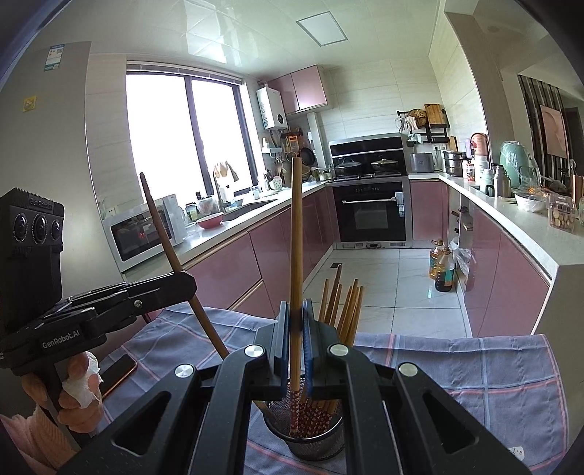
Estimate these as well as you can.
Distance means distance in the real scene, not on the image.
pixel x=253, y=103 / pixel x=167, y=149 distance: 1.2 meters
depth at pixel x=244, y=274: 1.2 meters
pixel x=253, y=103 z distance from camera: 2.1 meters
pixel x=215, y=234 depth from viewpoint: 1.1 meters
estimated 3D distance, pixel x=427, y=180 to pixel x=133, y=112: 2.6 meters
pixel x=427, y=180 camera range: 1.8 meters
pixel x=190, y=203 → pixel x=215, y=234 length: 0.7 meters
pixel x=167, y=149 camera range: 1.4 meters
